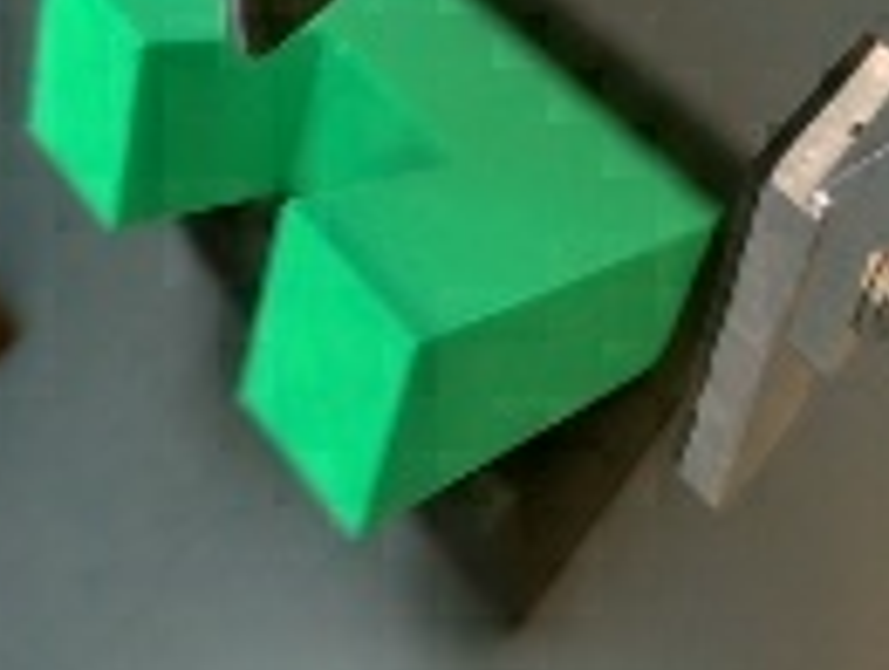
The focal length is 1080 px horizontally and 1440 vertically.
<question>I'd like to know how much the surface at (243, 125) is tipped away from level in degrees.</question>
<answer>90</answer>
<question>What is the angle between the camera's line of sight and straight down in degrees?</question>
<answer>31</answer>
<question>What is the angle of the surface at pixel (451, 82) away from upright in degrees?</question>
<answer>50</answer>
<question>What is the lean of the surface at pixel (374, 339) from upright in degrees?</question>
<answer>41</answer>
